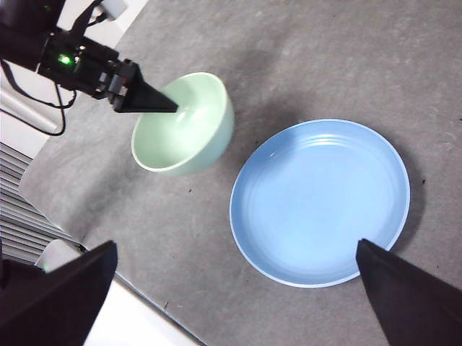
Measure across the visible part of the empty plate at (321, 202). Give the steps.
Actual span ≈ 19.5 cm
Edge pixels: (248, 261), (390, 143)
Span in pixels = √((390 − 248)² + (261 − 143)²) = 185 px
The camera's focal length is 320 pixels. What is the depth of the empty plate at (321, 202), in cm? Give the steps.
Distance from the camera = focal length × actual span ÷ span in pixels = 320 × 19.5 ÷ 185 = 33.7 cm
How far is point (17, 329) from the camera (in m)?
0.074
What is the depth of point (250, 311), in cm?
35.6
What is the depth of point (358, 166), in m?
0.368
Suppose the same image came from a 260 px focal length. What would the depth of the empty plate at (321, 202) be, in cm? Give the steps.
Distance from the camera = focal length × actual span ÷ span in pixels = 260 × 19.5 ÷ 185 = 27.4 cm
